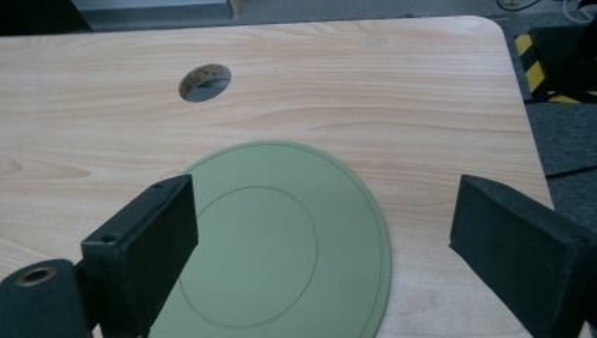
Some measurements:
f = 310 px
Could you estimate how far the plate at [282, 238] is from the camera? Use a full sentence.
From the lens, the plate at [282, 238] is about 17.8 centimeters away.

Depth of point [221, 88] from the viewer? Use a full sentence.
The z-distance from the camera to point [221, 88] is 31.1 centimeters.

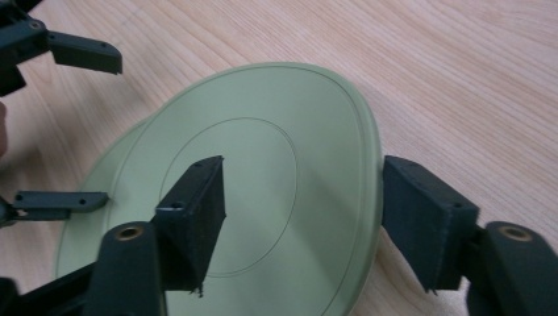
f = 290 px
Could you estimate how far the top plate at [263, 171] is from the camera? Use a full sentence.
From the lens, the top plate at [263, 171] is about 13.2 centimeters away.

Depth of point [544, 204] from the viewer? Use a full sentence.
The z-distance from the camera to point [544, 204] is 12.0 centimeters.

